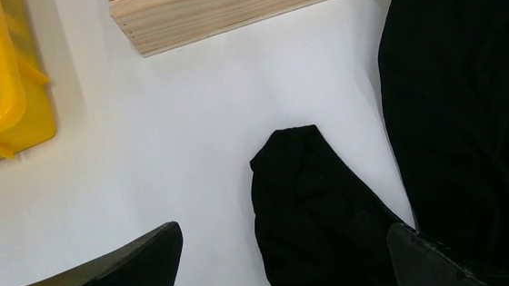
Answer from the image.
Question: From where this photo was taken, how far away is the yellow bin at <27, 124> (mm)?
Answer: 277

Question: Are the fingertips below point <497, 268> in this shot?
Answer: no

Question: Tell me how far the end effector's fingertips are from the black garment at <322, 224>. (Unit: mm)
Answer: 112

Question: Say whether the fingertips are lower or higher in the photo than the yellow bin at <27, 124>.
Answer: lower

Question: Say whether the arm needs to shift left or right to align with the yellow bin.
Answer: left

